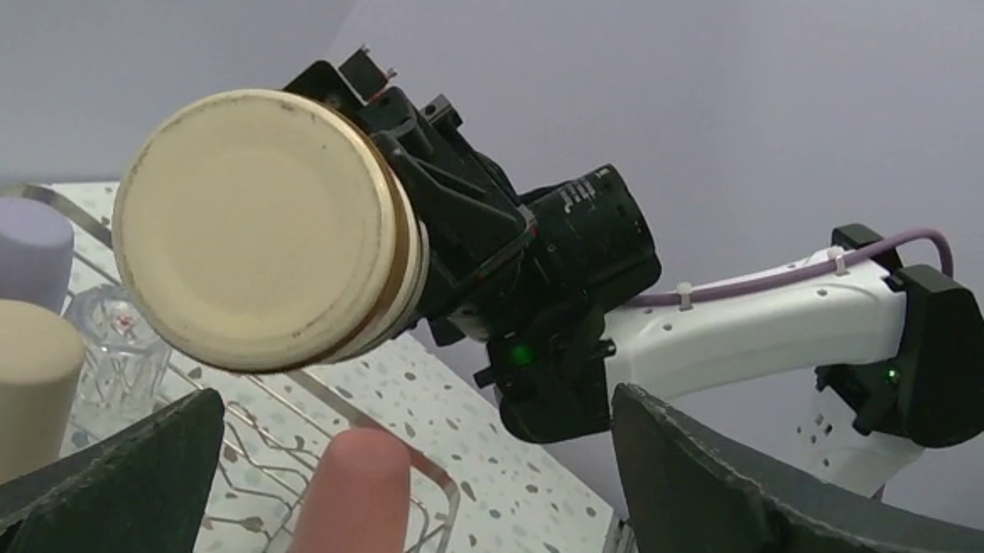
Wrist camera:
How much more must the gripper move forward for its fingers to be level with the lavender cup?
21 cm
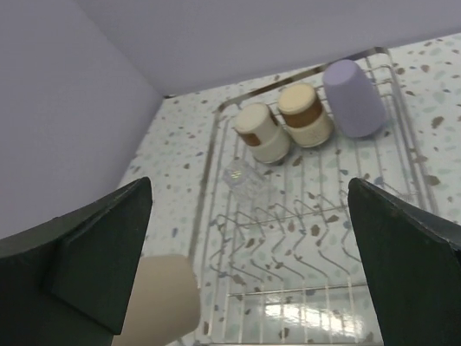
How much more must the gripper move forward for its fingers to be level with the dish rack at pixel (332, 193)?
20 cm
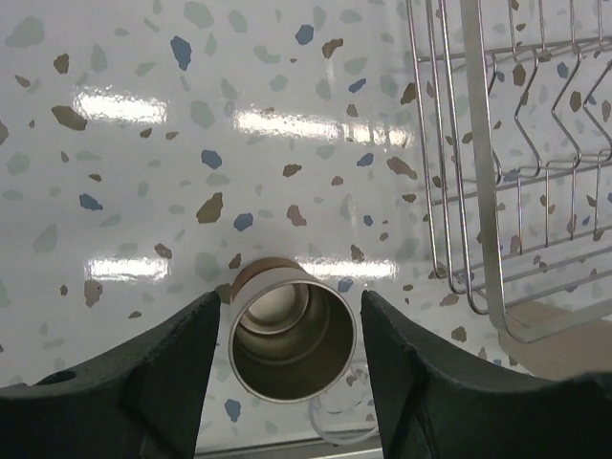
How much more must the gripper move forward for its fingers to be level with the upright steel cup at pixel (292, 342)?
5 cm
